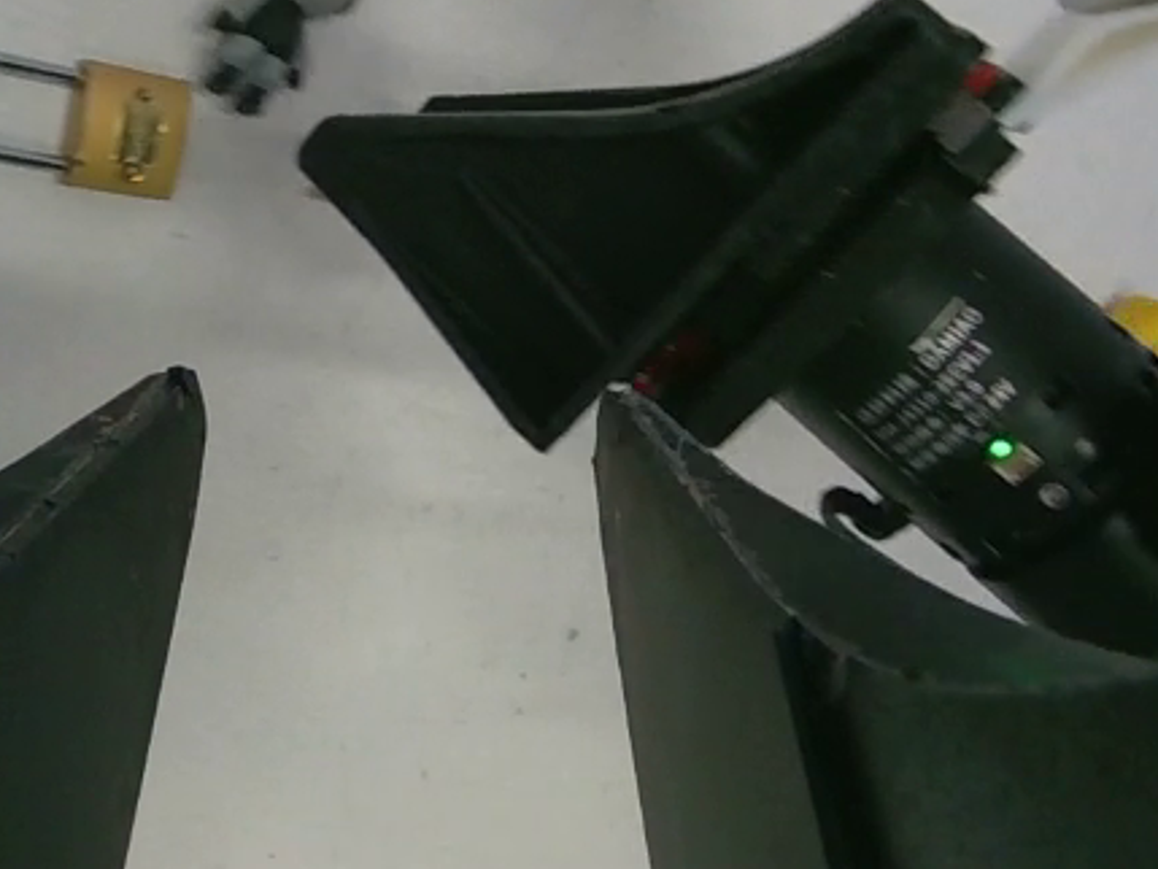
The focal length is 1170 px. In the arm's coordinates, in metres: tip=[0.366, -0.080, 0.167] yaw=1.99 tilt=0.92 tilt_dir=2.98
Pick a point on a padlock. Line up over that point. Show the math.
Padlock: pixel (117, 152)
Going straight down, the gripper lands at: (26, 252)
Gap right in the image ≈ 0.019 m
Gap up in the image ≈ 0.023 m
Image right, in the arm's axes = (cos(yaw), sin(yaw)) = (cos(1.99), sin(1.99)) = (-0.407, 0.913)
Image up, in the arm's axes = (-sin(yaw), cos(yaw)) = (-0.913, -0.407)
Move = gap right × image right + gap up × image up = 0.019 × (-0.407, 0.913) + 0.023 × (-0.913, -0.407) = (-0.029, 0.008) m
Goal = tip + move = (0.366, -0.080) + (-0.029, 0.008) = (0.337, -0.072) m
Length of the move = √((-0.029)² + 0.008²) = 0.030 m
Lined up already (within 0.02 m)? 0.030 ≥ 0.02, so no
